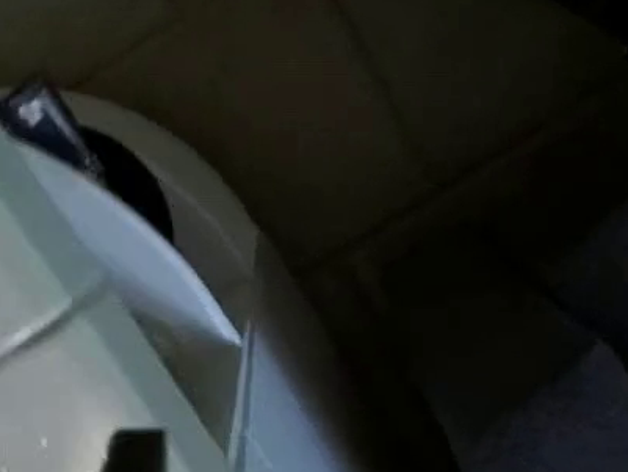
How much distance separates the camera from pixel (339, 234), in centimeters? The depth is 132.5 centimeters.
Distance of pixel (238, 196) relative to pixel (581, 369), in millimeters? Straight line: 669 millimeters.
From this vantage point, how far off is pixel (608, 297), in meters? I'd say 0.885 meters.
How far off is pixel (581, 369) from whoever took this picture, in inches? Maybe 27.7 inches.
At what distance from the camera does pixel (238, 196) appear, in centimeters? It's roughly 131.1 centimeters from the lens.
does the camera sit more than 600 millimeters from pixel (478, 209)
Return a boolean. true
